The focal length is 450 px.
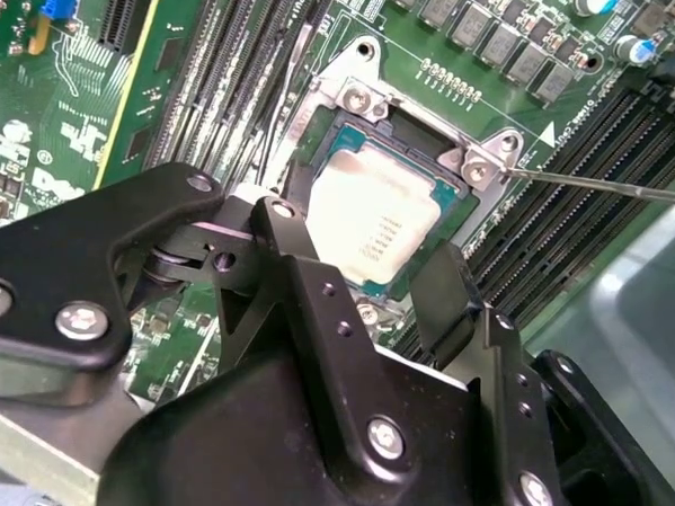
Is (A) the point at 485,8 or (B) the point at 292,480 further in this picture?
(A) the point at 485,8

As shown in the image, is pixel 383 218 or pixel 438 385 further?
pixel 383 218

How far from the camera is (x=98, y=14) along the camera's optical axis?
137mm

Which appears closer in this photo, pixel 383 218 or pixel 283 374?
pixel 283 374

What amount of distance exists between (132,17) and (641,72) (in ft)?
0.496

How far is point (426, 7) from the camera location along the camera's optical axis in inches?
4.96

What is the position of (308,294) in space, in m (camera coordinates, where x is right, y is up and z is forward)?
(-0.005, -0.008, 0.083)

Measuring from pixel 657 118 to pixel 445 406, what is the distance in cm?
12.1

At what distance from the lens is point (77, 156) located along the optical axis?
16.0cm

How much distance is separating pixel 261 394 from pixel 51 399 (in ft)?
0.094

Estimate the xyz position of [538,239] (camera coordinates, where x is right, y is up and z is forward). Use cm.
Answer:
(7.4, 0.5, 16.4)

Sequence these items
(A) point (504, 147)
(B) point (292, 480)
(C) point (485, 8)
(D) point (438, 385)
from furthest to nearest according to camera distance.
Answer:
1. (A) point (504, 147)
2. (C) point (485, 8)
3. (D) point (438, 385)
4. (B) point (292, 480)

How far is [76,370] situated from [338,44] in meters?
0.118

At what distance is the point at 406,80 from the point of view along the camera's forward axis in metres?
0.142

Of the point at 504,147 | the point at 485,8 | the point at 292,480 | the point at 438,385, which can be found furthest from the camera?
the point at 504,147

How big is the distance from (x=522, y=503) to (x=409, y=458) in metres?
0.019

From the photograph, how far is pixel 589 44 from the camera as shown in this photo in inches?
5.27

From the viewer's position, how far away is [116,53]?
143mm

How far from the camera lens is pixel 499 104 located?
14.4 centimetres

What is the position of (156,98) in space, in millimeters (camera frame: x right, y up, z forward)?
(-55, 47, 135)

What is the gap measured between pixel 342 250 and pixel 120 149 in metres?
0.080

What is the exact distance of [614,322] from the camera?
0.159 metres

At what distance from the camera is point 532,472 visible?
0.242ft
